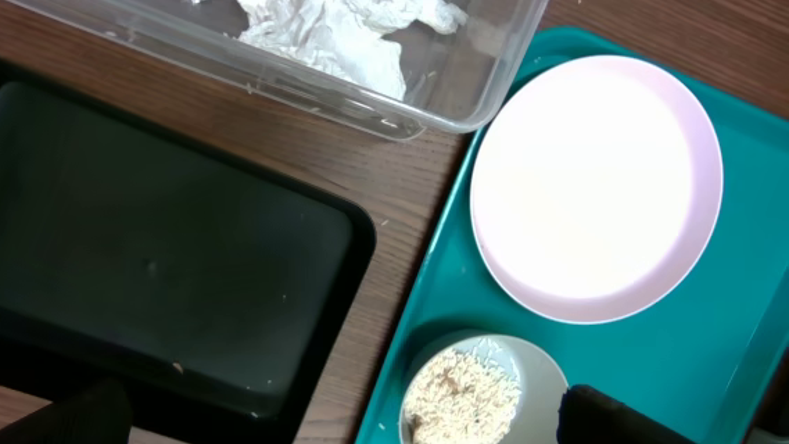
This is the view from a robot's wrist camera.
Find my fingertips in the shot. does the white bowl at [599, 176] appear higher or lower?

higher

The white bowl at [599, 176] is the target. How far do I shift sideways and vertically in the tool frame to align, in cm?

18.6 centimeters right, 2.9 centimeters down

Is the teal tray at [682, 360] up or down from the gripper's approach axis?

down

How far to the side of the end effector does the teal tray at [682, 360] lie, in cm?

27.5 centimeters right

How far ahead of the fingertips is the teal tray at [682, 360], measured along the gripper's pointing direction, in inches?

approx. 8.5 inches

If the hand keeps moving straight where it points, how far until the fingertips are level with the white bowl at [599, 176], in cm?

approx. 24.7 centimeters

